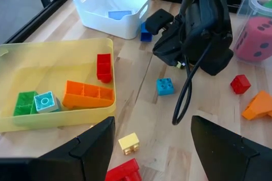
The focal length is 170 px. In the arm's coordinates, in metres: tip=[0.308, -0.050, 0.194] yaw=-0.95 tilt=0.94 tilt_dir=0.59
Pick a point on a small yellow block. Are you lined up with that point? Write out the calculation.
Small yellow block: at (130, 142)
Spot straight below the gripper: (141, 172)
Offset right in the picture ≈ -0.021 m
Offset up in the picture ≈ 0.043 m
Picture right, in the arm's axes = (cos(yaw), sin(yaw)) = (cos(-0.95), sin(-0.95)) = (0.582, -0.813)
Picture up, in the arm's axes = (-sin(yaw), cos(yaw)) = (0.813, 0.582)
Move = offset right × picture right + offset up × picture up = -0.021 × (0.582, -0.813) + 0.043 × (0.813, 0.582) = (0.023, 0.042) m
Goal = tip + move = (0.308, -0.050) + (0.023, 0.042) = (0.331, -0.008) m
Length of the move = √(0.023² + 0.042²) = 0.048 m
Lined up (within 0.02 m)? 0.048 ≥ 0.02, so no
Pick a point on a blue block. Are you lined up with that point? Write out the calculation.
Blue block: at (165, 85)
Spot straight below the gripper: (141, 172)
Offset right in the picture ≈ 0.053 m
Offset up in the picture ≈ 0.174 m
Picture right, in the arm's axes = (cos(yaw), sin(yaw)) = (cos(-0.95), sin(-0.95)) = (0.582, -0.813)
Picture up, in the arm's axes = (-sin(yaw), cos(yaw)) = (0.813, 0.582)
Move = offset right × picture right + offset up × picture up = 0.053 × (0.582, -0.813) + 0.174 × (0.813, 0.582) = (0.172, 0.058) m
Goal = tip + move = (0.308, -0.050) + (0.172, 0.058) = (0.480, 0.008) m
Length of the move = √(0.172² + 0.058²) = 0.182 m
Lined up (within 0.02 m)? 0.182 ≥ 0.02, so no
